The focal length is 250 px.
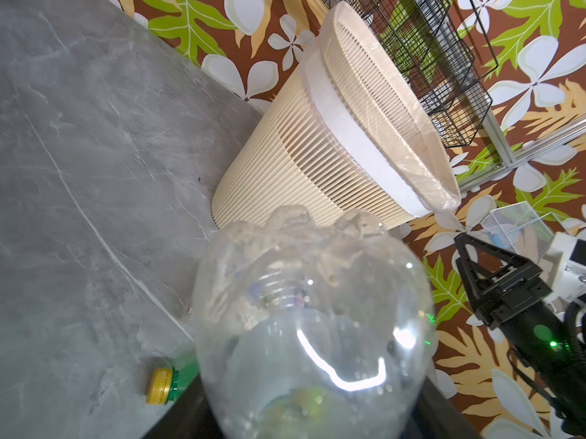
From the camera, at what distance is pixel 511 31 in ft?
1.570

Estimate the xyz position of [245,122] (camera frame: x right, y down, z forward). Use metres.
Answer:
(-0.106, -0.209, 0.573)

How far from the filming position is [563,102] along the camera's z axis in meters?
0.593

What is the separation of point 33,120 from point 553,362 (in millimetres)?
633

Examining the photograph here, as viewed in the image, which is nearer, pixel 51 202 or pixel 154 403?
pixel 154 403

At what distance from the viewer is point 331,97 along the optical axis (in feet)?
0.715

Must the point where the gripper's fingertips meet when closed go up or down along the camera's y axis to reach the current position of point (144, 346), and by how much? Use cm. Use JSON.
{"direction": "down", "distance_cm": 8.2}

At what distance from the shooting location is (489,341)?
64.7cm

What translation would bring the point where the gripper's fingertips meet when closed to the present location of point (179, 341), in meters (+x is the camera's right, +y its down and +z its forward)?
(-0.143, 0.088, 0.218)

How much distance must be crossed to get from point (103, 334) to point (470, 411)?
0.845 m

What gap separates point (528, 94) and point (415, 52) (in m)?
0.333

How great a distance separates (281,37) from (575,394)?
668mm

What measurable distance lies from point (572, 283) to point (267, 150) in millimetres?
379

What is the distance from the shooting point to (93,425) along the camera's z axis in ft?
0.796

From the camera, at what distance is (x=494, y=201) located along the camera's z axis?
29.54 inches

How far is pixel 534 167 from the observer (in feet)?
2.281

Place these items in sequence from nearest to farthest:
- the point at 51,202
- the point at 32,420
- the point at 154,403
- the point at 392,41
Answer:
the point at 32,420, the point at 154,403, the point at 51,202, the point at 392,41

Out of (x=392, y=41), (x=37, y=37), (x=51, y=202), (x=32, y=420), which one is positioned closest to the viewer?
(x=32, y=420)

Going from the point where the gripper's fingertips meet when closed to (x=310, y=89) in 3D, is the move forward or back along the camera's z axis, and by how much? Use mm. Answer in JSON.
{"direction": "forward", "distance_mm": 138}

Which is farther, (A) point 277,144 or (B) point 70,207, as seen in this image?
(B) point 70,207

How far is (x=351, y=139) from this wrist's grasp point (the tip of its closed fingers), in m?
0.186

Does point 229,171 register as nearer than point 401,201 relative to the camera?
No

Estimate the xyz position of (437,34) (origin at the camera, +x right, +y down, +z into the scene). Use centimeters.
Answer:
(28.7, -34.2, 46.6)

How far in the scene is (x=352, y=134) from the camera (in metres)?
0.224

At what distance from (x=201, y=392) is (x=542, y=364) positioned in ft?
1.168

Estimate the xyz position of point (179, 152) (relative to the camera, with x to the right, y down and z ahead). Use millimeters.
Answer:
(-187, -104, 422)

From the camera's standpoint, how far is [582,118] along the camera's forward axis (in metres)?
0.621
